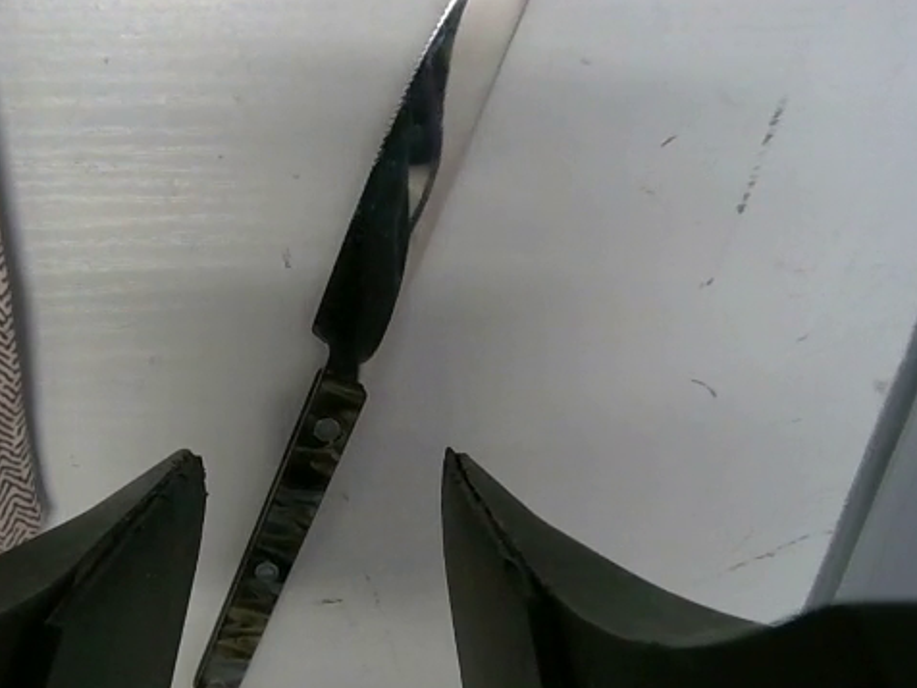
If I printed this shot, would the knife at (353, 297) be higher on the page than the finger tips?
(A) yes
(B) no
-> A
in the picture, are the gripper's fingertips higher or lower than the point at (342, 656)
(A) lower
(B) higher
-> B
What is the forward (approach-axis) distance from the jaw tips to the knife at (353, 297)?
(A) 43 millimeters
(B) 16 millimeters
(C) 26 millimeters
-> A
